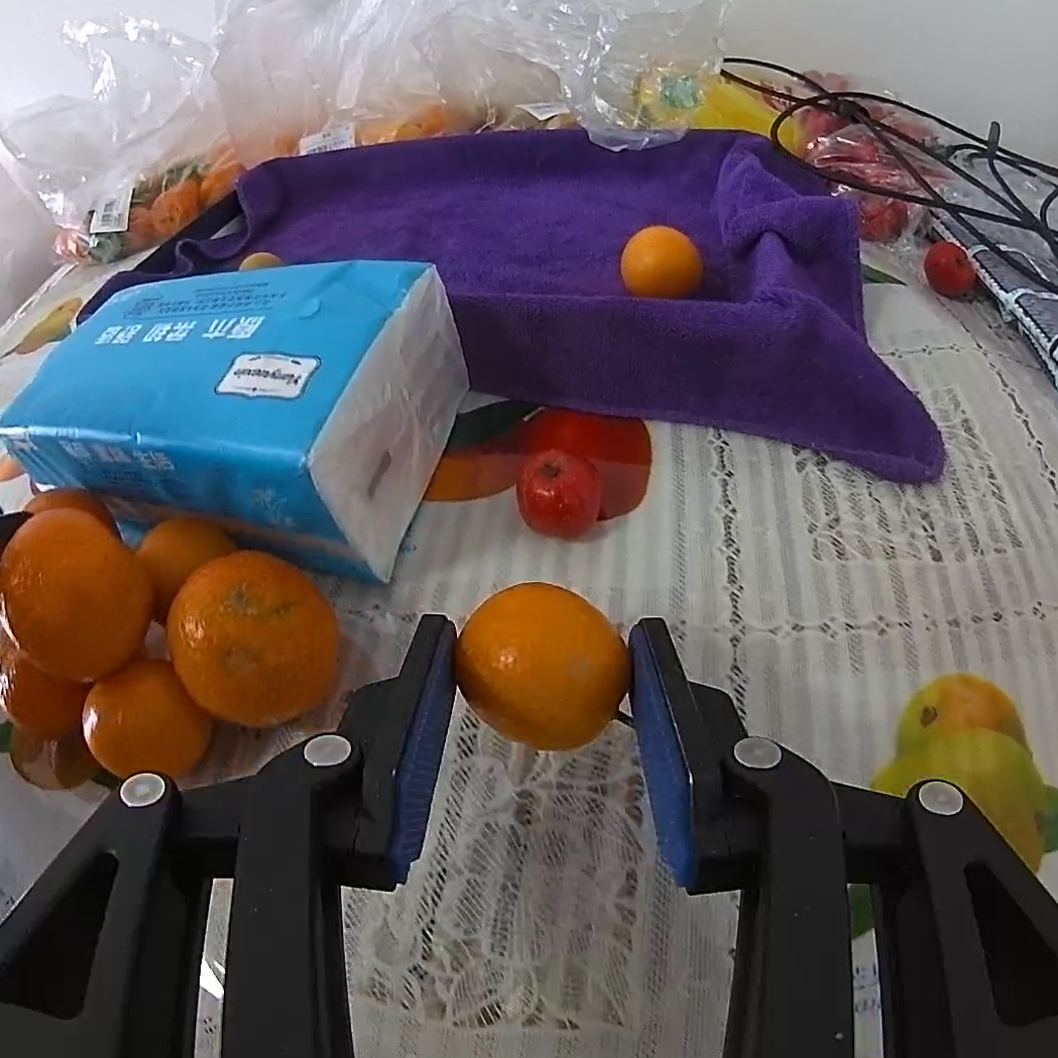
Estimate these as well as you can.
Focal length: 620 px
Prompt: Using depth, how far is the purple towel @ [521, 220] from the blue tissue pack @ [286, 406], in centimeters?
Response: That's roughly 22.2 centimeters.

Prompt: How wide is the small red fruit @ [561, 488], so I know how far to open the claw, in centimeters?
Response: Looks like 2.2 centimeters.

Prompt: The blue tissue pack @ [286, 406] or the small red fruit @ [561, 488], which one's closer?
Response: The nearer one is the blue tissue pack.

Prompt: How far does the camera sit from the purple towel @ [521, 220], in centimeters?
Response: Maybe 31.5 centimeters.

